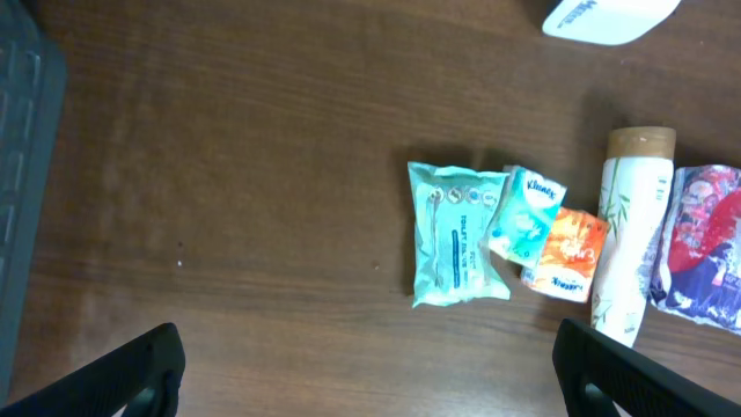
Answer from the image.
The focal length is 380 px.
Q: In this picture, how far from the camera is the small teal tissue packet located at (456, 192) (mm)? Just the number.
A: 306
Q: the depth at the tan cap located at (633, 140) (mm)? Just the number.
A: 311
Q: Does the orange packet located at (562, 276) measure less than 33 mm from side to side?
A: No
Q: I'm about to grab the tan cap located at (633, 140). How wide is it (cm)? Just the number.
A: 2.4
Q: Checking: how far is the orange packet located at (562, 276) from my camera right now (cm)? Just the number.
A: 32.5
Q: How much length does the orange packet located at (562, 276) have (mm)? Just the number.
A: 76
